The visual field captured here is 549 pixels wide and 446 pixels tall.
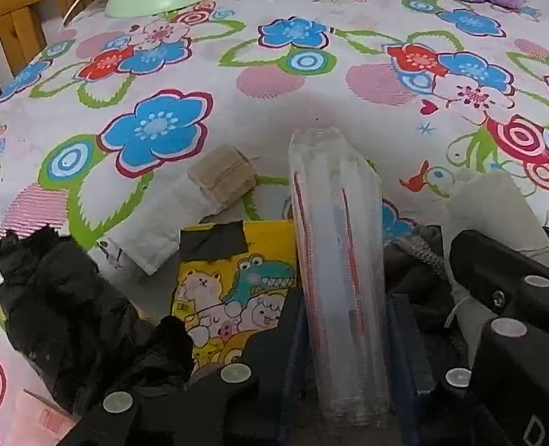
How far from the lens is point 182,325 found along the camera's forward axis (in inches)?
4.74

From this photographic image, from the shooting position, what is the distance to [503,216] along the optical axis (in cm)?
11.2

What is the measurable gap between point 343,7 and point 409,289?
378 mm

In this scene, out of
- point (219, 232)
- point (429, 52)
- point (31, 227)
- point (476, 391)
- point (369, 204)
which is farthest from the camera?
point (429, 52)

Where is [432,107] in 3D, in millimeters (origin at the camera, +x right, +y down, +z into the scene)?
(111, -83, 253)

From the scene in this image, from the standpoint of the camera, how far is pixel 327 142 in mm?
136

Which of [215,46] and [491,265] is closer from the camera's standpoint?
[491,265]

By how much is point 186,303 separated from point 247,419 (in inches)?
3.08

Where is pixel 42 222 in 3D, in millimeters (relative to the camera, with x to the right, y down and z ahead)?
(-144, 2, 210)

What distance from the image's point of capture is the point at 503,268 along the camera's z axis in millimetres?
92

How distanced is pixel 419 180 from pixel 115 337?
17.6 centimetres

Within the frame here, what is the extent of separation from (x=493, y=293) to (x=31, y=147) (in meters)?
0.310

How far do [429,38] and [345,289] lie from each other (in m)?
0.330

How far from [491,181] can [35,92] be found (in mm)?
389

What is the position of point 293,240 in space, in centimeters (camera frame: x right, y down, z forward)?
(0.8, 0.7, 15.5)

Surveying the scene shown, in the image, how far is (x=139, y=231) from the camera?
0.555ft

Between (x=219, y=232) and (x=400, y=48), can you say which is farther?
(x=400, y=48)

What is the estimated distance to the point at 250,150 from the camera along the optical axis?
0.233m

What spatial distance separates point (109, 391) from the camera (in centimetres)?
10.0

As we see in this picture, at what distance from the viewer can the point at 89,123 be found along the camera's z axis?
270mm

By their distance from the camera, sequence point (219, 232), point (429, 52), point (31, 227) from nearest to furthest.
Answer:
point (219, 232)
point (31, 227)
point (429, 52)

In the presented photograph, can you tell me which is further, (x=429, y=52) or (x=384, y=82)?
(x=429, y=52)

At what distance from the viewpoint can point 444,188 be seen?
20.4cm
